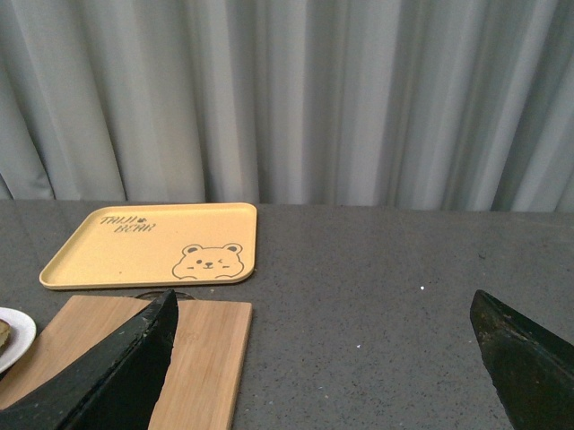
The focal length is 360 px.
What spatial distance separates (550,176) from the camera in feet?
2.151

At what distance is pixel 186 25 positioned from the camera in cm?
58.6

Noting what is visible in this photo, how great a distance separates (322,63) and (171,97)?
0.270 metres

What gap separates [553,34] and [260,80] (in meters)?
0.481

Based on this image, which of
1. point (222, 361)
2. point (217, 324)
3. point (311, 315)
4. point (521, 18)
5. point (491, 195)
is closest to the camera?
point (222, 361)

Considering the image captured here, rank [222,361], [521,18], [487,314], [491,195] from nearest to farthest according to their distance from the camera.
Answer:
[487,314] → [222,361] → [521,18] → [491,195]

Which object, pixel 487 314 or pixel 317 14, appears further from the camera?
pixel 317 14

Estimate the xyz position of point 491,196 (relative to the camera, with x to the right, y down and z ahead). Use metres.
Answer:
(0.401, -0.045, 0.696)

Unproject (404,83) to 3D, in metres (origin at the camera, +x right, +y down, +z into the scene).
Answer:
(0.206, -0.240, 0.628)

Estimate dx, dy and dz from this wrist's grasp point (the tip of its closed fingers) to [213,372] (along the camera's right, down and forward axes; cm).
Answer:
(-8.3, 13.4, 26.3)

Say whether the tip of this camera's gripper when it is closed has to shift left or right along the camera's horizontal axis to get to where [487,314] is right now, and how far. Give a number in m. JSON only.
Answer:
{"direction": "right", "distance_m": 0.044}

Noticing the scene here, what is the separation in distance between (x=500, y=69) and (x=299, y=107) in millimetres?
346

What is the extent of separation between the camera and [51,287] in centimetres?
50.2

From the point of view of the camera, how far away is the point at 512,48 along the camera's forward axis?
57.3cm

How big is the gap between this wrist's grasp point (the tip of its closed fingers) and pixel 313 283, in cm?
41.8

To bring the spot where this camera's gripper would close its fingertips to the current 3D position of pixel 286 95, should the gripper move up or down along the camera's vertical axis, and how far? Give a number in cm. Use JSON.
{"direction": "up", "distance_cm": 24.4}

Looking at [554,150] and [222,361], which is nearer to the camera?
[222,361]

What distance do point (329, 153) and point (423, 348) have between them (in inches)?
16.07

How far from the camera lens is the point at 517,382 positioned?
82 millimetres

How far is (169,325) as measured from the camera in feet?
0.306

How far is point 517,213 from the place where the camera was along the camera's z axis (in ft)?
2.262

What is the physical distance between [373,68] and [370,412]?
0.517 metres

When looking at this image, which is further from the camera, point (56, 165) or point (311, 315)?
point (56, 165)

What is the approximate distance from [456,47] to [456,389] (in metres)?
0.506

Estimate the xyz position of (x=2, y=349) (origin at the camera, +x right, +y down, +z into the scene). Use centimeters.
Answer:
(-31.8, 14.6, 39.5)

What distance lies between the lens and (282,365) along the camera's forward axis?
0.394 meters

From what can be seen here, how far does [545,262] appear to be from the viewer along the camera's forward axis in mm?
555
